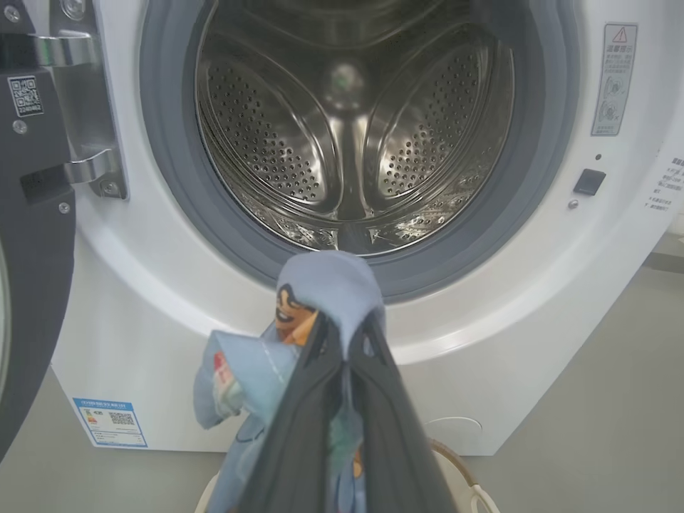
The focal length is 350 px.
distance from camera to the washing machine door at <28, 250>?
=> 217 mm
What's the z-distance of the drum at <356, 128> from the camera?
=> 598 mm
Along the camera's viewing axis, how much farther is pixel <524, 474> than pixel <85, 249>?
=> 241 mm
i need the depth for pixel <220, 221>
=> 311 mm
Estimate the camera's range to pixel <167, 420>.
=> 425 mm
